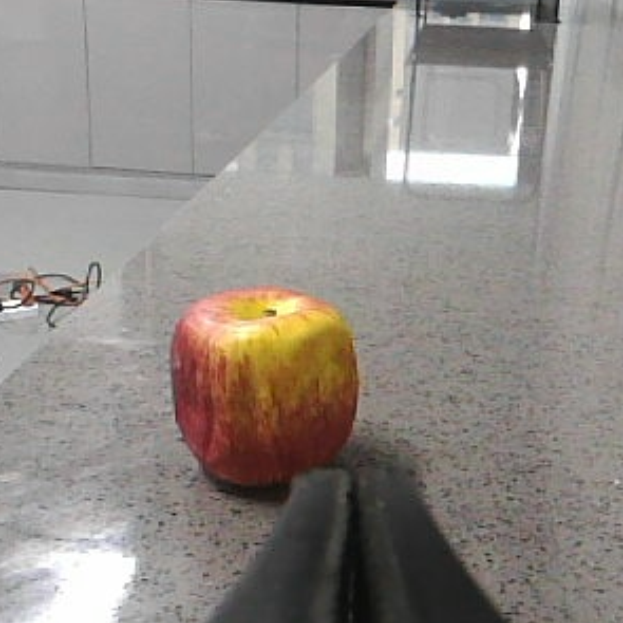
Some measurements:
[INFO] the apple located at (265, 385) width (real) (centimetres): 7.0
[INFO] the apple located at (265, 385) depth (centimetres): 36.6
